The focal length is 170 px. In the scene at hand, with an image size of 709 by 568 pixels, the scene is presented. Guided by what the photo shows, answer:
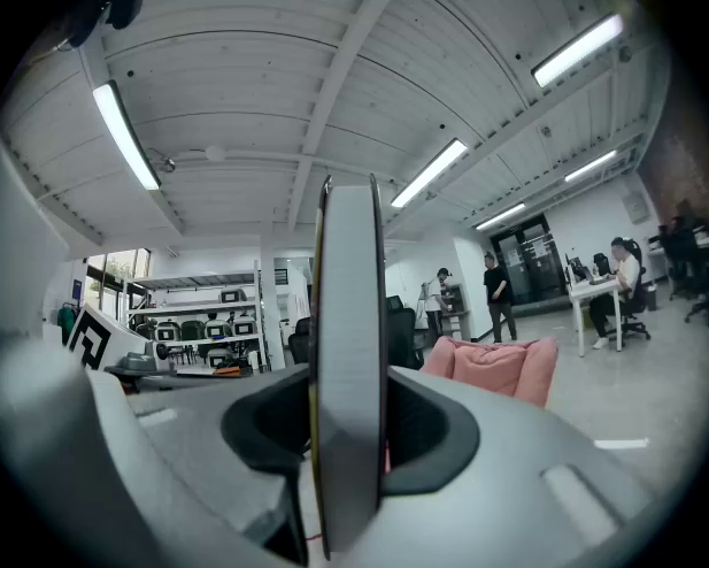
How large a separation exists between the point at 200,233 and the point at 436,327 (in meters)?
4.61

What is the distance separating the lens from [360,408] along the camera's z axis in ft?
0.24

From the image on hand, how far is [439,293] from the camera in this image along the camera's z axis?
3361 millimetres

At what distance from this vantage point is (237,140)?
1.24 meters

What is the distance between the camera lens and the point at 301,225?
118.64 inches

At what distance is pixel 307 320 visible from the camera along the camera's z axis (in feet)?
5.25

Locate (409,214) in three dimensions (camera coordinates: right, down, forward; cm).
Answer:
(102.8, -129.3, 302.6)

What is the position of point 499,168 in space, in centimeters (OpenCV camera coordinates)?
(247.1, -196.1, 211.6)

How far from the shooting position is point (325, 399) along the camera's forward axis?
0.07 metres

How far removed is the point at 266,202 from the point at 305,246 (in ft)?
3.22

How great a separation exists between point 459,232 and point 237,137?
4.55m

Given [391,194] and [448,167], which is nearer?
[448,167]

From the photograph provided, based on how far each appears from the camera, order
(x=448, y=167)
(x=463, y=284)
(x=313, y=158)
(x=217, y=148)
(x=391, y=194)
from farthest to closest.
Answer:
1. (x=463, y=284)
2. (x=391, y=194)
3. (x=448, y=167)
4. (x=313, y=158)
5. (x=217, y=148)

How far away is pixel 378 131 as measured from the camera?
151.1 cm

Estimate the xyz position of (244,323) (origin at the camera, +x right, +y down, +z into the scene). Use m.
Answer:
(-1.369, 0.496, 1.925)

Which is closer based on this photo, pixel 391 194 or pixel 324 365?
pixel 324 365

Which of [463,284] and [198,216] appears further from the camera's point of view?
[463,284]

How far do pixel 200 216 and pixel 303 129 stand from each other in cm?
207.6

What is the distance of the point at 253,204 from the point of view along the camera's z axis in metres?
2.21

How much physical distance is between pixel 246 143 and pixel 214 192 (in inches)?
35.50

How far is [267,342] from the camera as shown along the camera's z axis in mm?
2280

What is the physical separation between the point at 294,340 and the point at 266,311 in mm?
1213

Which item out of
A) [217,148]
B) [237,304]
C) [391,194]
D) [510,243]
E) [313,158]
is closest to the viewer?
[217,148]
